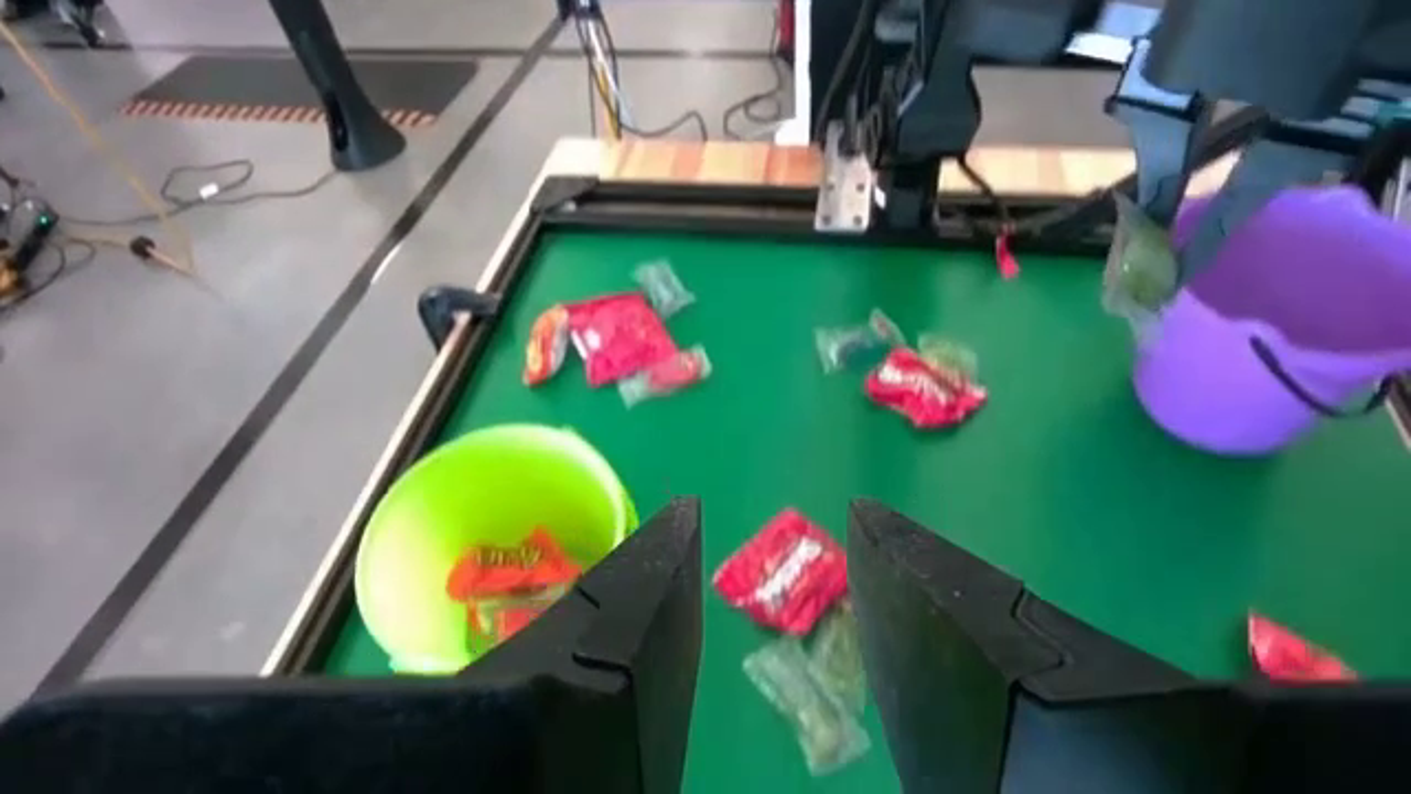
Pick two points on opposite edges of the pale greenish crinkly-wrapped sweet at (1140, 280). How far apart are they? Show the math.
Physical size ≈ 4.0 cm
Edges: (1135, 329), (1148, 219)
Size in the image = √((1148 − 1135)² + (329 − 219)²) = 111 px
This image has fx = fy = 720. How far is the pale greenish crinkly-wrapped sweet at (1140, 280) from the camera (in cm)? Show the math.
Depth = focal length × physical size ÷ size in the image = 720 × 4.0 ÷ 111 = 25.9 cm
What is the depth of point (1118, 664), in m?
0.060
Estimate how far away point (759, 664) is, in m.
0.435
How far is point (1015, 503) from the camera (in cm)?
49.9
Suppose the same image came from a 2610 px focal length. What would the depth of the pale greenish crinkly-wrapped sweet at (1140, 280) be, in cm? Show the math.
Depth = focal length × physical size ÷ size in the image = 2610 × 4.0 ÷ 111 = 94.1 cm
